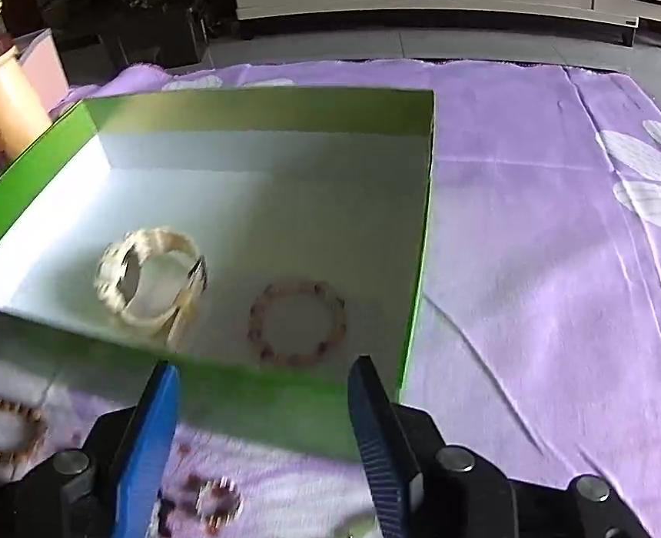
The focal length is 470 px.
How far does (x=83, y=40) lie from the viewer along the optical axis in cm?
214.6

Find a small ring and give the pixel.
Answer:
[218, 501]

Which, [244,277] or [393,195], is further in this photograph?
[393,195]

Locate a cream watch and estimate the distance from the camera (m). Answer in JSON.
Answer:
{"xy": [151, 285], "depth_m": 0.281}

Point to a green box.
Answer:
(416,274)

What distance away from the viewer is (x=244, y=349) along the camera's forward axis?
24.3 cm

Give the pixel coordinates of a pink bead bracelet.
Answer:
[297, 324]

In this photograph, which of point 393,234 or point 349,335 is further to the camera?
point 393,234

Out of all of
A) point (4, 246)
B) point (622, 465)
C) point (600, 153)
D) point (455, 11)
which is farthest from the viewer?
point (455, 11)

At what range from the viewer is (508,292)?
0.852 feet

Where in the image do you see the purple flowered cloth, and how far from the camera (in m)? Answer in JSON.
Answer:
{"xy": [582, 289], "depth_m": 0.255}

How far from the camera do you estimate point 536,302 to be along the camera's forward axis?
25.3 centimetres

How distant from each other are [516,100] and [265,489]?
393 millimetres

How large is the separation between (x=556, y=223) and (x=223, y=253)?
0.222 meters

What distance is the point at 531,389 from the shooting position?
217 mm

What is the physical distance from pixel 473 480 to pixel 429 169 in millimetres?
166

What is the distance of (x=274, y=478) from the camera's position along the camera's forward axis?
0.651ft

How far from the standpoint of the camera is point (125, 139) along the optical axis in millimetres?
352

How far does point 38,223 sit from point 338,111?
0.770 ft

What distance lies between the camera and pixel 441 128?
1.248 ft

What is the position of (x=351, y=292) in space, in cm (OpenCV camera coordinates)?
(1.2, 1.3, 26.6)

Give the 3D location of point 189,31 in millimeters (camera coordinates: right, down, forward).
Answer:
(-501, -878, 1538)
